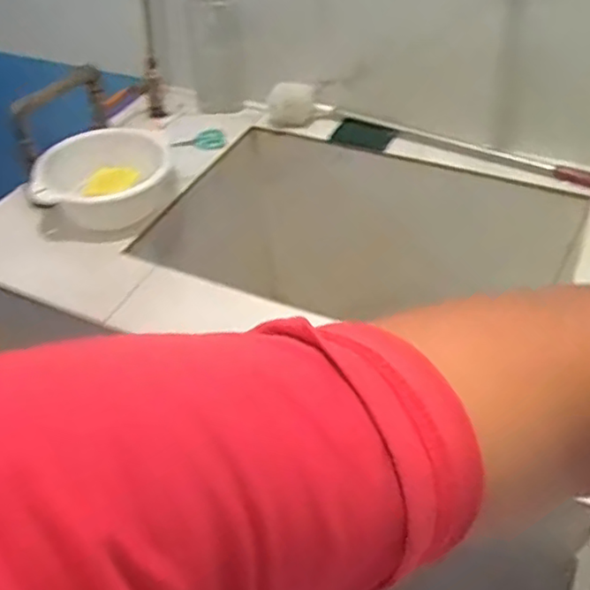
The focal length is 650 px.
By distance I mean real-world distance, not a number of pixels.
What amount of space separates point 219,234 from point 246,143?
19.2 centimetres

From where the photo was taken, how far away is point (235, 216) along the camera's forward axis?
1076 mm

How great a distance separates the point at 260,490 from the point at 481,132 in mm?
1134

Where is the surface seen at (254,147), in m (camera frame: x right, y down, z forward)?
(-0.072, -0.260, 1.142)

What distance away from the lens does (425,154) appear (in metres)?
1.131

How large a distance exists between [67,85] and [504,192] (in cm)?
69.8

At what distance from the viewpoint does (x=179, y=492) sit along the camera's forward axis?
0.552 feet

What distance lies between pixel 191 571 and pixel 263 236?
3.059ft

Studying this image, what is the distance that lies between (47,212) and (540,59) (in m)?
0.859

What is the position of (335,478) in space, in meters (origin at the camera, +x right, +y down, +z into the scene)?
(0.012, 0.055, 0.194)

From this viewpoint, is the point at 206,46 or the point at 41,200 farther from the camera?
the point at 206,46

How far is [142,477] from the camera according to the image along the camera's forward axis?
0.163m

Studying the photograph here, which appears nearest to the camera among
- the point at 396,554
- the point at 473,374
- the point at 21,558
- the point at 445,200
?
the point at 21,558

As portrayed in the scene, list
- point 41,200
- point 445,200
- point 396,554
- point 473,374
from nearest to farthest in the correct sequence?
point 396,554, point 473,374, point 41,200, point 445,200

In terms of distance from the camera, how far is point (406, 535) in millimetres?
212

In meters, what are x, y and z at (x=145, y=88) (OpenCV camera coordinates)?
(-0.291, -0.400, 1.239)

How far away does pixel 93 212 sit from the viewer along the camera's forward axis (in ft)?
3.035

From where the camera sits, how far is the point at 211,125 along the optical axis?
1174 millimetres

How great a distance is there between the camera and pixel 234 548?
18.0 cm

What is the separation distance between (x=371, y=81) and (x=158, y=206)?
447 mm

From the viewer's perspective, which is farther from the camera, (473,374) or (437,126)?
(437,126)

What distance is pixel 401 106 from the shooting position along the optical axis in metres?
1.162

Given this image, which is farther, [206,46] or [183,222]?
[206,46]
